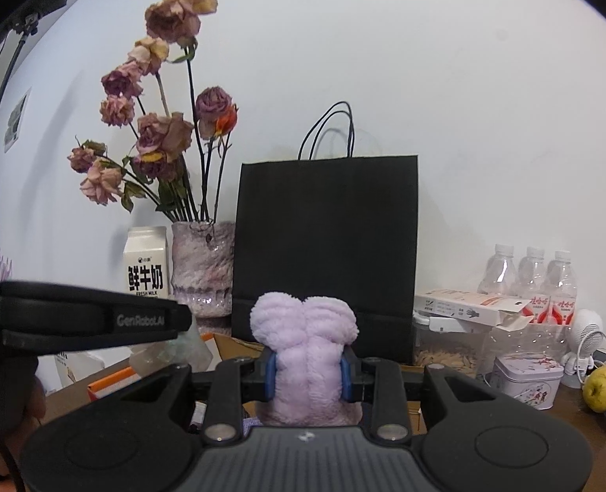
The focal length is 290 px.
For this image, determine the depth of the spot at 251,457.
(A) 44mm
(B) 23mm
A
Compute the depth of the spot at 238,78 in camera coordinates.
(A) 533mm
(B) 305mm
A
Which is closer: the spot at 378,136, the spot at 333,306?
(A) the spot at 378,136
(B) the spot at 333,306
B
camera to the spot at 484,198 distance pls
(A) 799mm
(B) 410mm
B
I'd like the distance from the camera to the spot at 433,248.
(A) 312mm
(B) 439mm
B
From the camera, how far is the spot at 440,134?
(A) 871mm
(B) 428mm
B
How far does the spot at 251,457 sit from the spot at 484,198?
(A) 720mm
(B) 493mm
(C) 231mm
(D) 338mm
B
